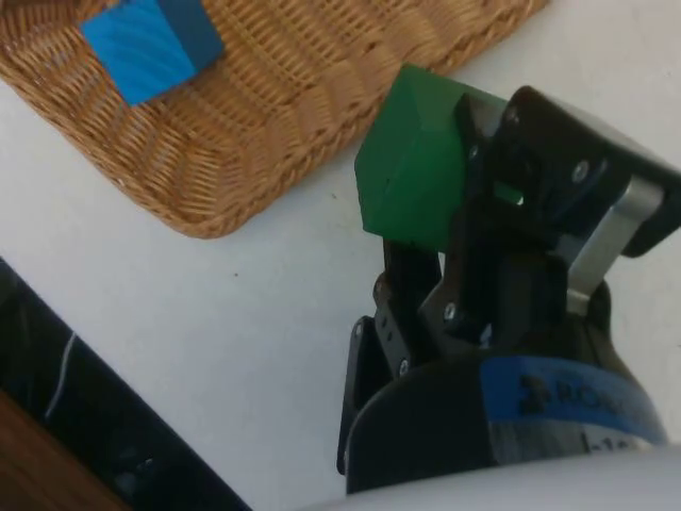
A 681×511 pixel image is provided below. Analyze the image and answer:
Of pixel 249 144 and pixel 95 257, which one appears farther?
pixel 95 257

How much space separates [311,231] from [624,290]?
0.749 ft

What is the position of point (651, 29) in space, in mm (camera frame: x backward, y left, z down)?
(-363, -172, -132)

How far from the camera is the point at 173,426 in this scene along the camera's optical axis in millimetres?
637

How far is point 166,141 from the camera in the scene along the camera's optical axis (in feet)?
1.438

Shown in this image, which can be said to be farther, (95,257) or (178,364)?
(178,364)

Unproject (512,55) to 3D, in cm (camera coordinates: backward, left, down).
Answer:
(-38.4, -10.0, -12.4)

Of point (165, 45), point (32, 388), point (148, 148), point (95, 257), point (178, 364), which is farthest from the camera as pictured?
point (32, 388)

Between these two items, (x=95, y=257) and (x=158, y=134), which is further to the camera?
(x=95, y=257)

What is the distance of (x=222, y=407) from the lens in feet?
2.000

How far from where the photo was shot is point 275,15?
0.386 metres

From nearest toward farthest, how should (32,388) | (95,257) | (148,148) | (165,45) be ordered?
(165,45), (148,148), (95,257), (32,388)

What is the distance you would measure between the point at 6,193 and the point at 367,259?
0.948ft

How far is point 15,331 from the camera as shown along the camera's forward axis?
3.988ft

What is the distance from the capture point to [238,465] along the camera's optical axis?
25.75 inches

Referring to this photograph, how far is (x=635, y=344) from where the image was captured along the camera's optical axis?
1.600ft

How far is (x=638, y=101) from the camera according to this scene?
38.6 cm

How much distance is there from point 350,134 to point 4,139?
282mm

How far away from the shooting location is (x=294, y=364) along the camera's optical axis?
1.844 ft

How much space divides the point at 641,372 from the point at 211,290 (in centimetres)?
34.4

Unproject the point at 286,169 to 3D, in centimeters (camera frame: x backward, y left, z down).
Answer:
(-38.8, 3.3, -5.8)

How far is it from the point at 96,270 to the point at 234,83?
224 mm

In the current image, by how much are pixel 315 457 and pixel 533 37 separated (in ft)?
1.391
